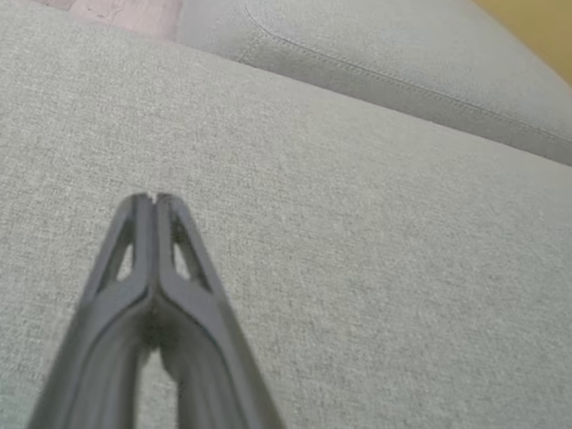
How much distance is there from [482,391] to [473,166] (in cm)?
20.1

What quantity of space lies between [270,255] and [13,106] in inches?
5.27

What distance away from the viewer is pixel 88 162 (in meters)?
0.217

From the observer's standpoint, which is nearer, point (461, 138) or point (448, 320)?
point (448, 320)

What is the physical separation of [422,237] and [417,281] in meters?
0.035

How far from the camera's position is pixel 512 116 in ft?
2.301

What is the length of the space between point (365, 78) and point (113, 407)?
0.608 meters

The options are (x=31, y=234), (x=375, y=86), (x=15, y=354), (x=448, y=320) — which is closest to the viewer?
(x=15, y=354)

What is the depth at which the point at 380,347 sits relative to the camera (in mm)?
214

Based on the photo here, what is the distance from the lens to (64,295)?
166 millimetres

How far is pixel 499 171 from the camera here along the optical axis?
0.405 metres

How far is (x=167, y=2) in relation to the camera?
1.499 metres

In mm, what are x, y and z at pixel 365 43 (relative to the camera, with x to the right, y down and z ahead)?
(91, -199, 651)

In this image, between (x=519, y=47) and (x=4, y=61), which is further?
(x=519, y=47)

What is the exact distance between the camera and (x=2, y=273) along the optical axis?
16.1cm

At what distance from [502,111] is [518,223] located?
39.7 centimetres

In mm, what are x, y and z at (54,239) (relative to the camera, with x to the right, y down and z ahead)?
(-81, 10, 180)

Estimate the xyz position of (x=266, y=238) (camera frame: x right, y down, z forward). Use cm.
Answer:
(-0.8, 1.0, 23.1)

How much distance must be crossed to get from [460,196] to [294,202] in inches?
4.80

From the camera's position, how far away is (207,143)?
0.267 meters

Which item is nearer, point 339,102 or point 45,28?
point 45,28

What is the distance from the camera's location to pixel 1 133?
0.680 feet

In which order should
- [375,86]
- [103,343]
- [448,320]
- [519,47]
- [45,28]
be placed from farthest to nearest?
[519,47] → [375,86] → [45,28] → [448,320] → [103,343]
